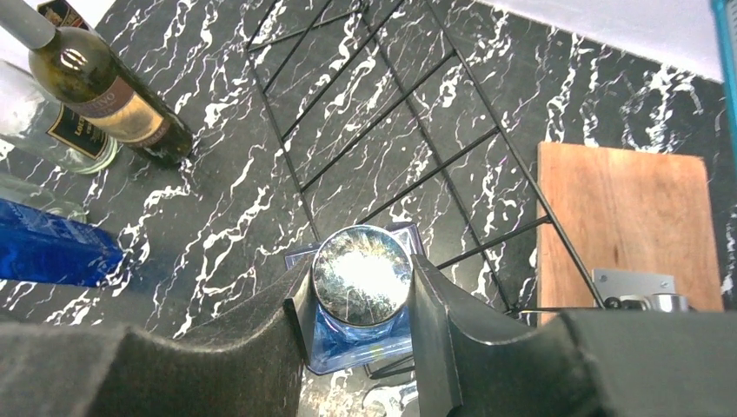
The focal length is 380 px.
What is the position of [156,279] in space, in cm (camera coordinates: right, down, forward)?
(-27.9, 8.8, 49.1)

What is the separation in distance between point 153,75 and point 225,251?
309mm

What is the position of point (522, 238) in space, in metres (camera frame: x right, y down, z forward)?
(0.203, 0.034, 0.496)

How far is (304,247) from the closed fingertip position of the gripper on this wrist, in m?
0.354

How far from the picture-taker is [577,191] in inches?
19.59

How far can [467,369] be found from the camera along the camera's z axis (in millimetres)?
63

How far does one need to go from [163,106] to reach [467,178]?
0.401 meters

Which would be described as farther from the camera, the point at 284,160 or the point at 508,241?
the point at 284,160

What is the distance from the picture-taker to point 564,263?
18.61 inches

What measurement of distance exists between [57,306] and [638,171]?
790 mm

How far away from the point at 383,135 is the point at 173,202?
12.14 inches

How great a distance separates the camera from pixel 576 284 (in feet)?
1.526

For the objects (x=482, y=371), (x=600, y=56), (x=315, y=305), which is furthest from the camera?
(x=600, y=56)

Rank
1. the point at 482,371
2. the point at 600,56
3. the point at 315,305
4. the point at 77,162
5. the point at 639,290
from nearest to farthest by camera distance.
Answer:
the point at 482,371
the point at 315,305
the point at 639,290
the point at 77,162
the point at 600,56

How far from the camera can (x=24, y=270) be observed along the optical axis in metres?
0.382

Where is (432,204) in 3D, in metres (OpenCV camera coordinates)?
(0.085, -0.011, 0.510)

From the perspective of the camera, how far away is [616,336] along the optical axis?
3.3 cm

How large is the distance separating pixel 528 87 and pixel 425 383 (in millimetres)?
553

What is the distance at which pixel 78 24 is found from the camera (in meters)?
0.455

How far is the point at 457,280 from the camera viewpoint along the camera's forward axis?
0.484m

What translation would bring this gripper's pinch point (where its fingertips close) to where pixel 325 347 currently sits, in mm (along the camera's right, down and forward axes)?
(-16, 37, 5)

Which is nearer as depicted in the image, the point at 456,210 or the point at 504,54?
the point at 456,210

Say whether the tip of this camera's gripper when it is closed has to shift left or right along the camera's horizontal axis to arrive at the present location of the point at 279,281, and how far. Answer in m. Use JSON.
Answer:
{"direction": "left", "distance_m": 0.025}

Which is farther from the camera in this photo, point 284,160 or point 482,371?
point 284,160

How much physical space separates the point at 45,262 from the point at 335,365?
1.343 ft

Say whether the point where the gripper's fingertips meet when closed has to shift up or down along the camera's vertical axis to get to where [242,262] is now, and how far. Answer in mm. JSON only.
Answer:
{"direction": "down", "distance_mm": 47}

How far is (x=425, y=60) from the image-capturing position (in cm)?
57.2
